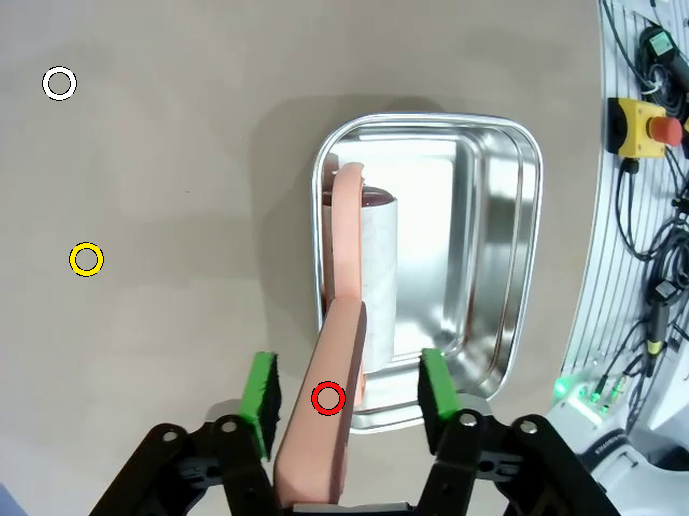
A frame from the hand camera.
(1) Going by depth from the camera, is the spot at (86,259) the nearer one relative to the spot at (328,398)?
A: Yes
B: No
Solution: B: No
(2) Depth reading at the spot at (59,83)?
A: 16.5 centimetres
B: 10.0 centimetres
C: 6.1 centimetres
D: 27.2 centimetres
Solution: A: 16.5 centimetres
